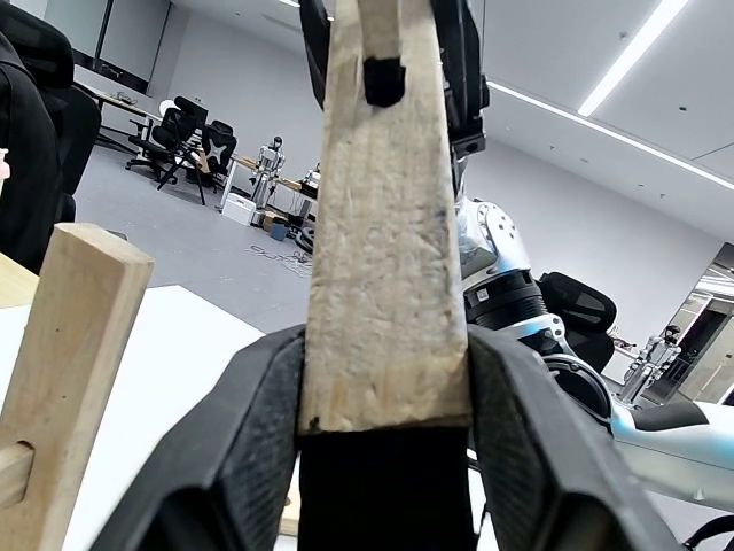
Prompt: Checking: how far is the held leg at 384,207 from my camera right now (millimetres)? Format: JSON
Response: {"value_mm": 92}

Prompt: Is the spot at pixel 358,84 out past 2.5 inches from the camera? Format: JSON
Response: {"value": true}

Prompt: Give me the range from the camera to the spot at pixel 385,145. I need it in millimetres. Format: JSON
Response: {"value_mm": 97}

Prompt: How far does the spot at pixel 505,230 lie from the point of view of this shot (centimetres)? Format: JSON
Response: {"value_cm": 28.8}

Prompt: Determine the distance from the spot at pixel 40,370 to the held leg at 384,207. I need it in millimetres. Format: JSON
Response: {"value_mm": 156}

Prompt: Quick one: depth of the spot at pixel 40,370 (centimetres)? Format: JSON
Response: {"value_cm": 14.0}

